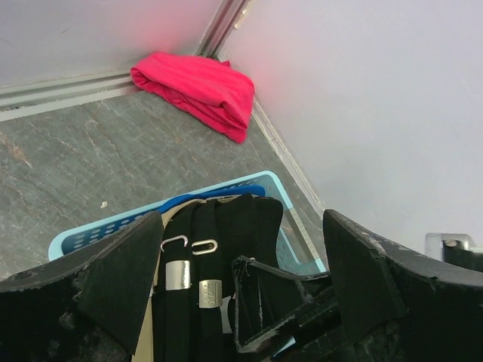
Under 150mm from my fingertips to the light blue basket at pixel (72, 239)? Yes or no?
No.
